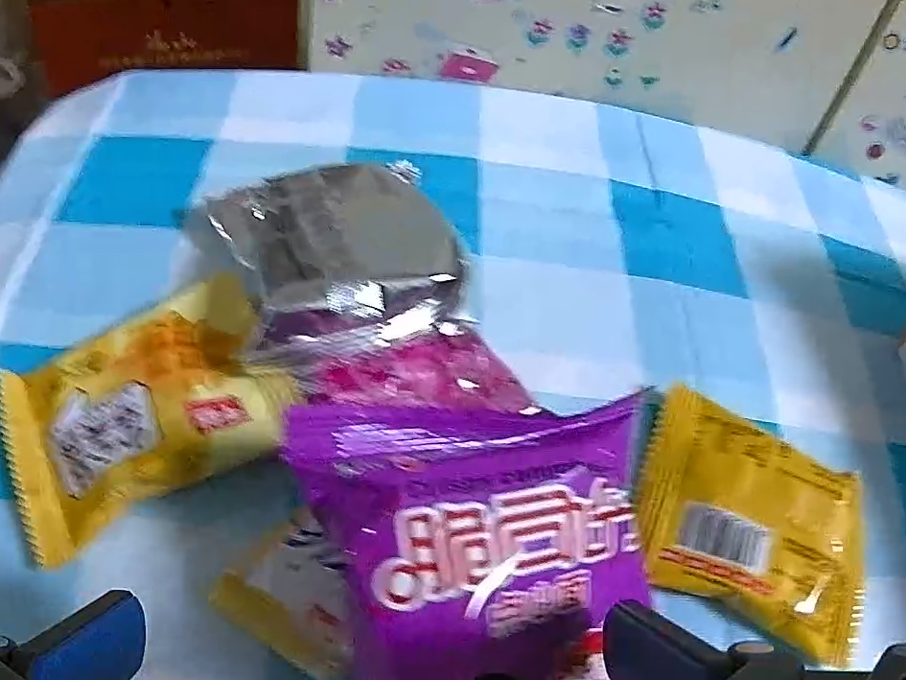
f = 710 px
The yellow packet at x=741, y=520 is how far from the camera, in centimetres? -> 19 centimetres, roughly.
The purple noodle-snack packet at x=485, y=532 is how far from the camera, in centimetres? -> 13 centimetres, roughly.
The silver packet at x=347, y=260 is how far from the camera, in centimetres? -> 20 centimetres, roughly.
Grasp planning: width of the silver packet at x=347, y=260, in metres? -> Looks like 0.06 metres.
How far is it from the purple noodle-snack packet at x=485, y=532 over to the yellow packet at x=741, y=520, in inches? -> 4 inches or so.
